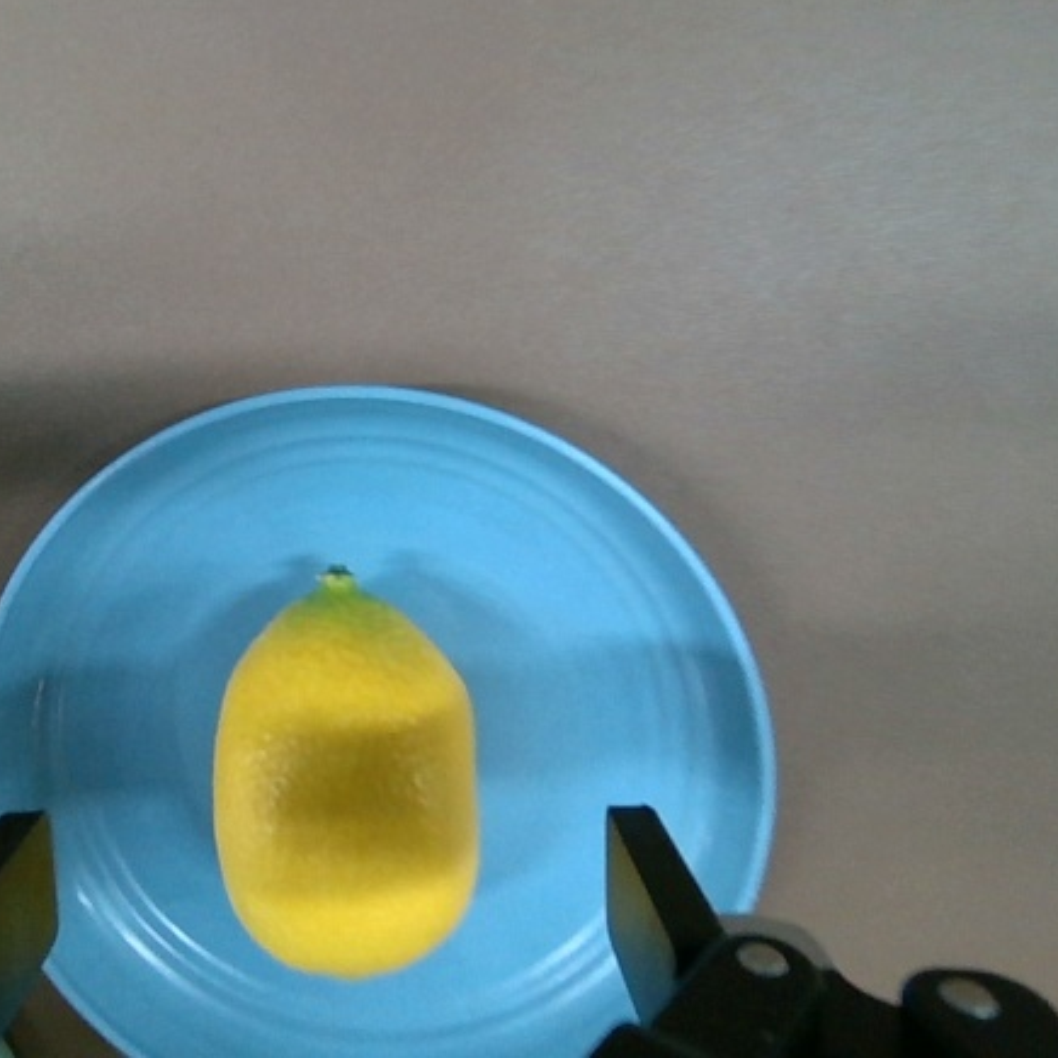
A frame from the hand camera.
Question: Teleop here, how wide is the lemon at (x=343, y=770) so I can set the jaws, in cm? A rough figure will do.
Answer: About 5 centimetres.

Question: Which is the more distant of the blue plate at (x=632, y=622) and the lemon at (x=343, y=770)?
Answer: The blue plate.

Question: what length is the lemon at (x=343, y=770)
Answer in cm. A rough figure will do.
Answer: About 9 centimetres.

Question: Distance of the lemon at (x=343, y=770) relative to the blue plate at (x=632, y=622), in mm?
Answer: About 81 millimetres.

